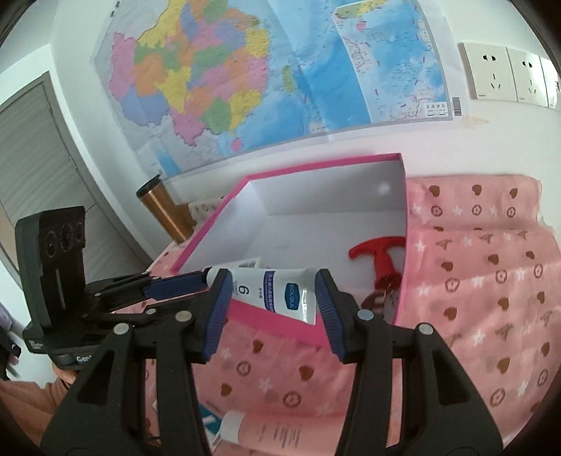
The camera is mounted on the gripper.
Of the two, the surface at x=422, y=180 and the surface at x=285, y=171, the farther is the surface at x=285, y=171.
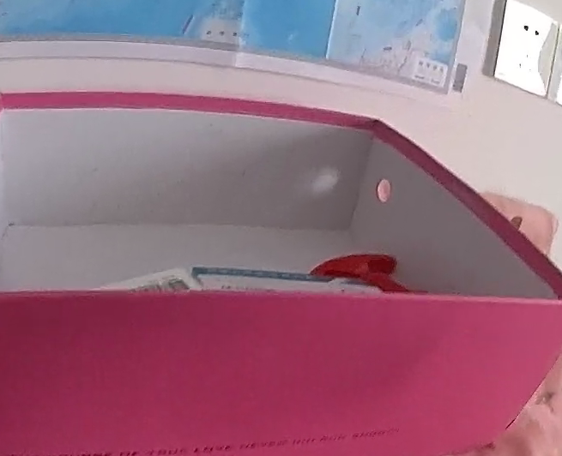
Of the two, the surface at x=457, y=239 and the surface at x=475, y=152, the farther is the surface at x=475, y=152.
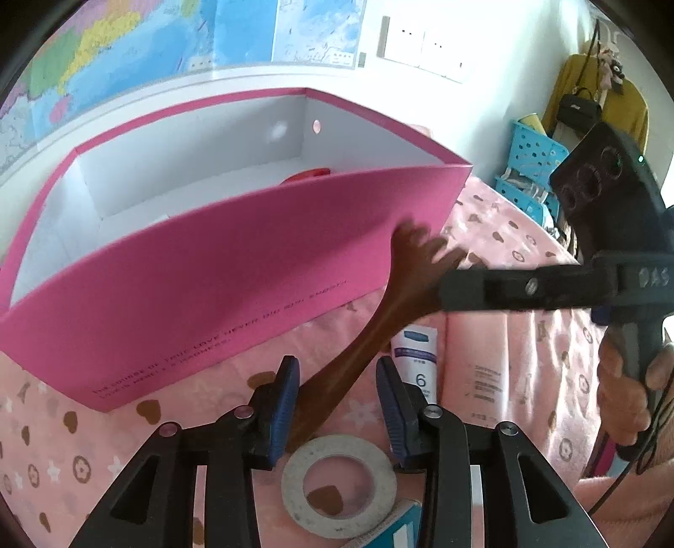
Of the two, the surface at x=376, y=181 and the surface at x=329, y=165, the farther is the surface at x=329, y=165.
